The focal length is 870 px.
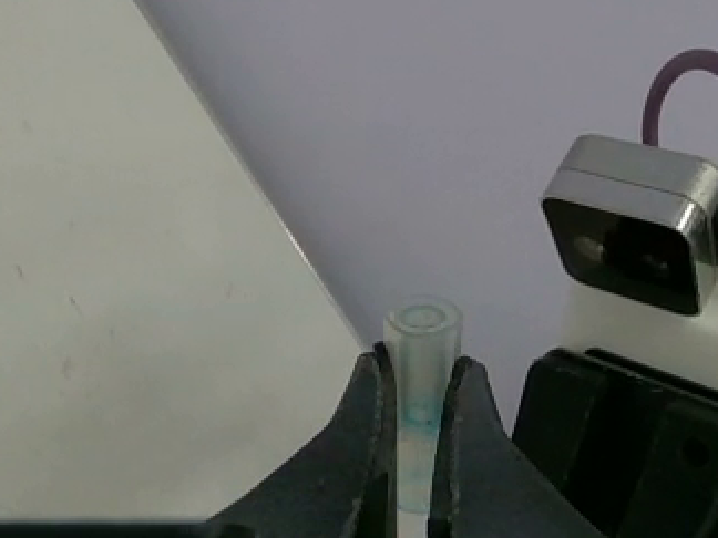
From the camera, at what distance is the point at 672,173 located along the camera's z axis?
0.672 ft

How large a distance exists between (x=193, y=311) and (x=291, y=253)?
0.538 ft

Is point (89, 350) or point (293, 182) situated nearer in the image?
point (89, 350)

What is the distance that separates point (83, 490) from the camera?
0.490 meters

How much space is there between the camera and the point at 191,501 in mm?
545

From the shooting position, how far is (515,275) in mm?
794

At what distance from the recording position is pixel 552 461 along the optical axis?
0.217m

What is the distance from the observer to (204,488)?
1.838ft

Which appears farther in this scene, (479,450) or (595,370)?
(595,370)

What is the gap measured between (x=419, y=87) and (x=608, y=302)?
578 millimetres

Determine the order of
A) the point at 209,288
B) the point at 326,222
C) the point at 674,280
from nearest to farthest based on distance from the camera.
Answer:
the point at 674,280
the point at 209,288
the point at 326,222

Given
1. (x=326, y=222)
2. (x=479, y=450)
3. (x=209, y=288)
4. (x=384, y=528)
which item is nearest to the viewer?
(x=384, y=528)

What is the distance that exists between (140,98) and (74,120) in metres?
0.089

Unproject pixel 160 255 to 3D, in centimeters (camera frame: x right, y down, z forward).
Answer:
(-14.0, -0.9, 64.2)

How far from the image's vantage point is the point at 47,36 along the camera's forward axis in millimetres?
669

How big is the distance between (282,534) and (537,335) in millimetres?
746

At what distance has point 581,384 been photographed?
217 mm

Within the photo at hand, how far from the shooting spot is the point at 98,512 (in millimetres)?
490

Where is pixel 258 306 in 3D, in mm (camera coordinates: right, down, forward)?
(-78, 30, 706)

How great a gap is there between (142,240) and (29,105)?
0.116m

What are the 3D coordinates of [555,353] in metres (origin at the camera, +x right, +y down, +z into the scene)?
(0.054, 0.023, 0.234)

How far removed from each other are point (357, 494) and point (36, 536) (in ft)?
0.175

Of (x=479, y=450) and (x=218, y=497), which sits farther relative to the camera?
(x=218, y=497)
